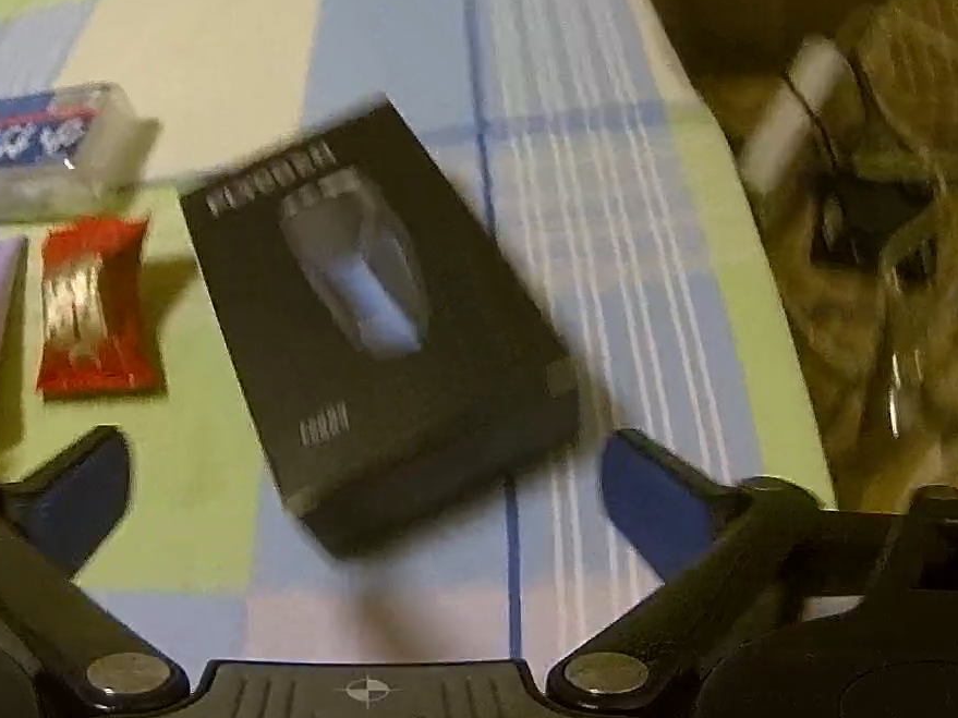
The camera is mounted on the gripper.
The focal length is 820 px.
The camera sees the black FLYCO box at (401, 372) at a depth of 7.8 inches.
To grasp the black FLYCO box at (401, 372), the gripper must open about 3.0 inches.
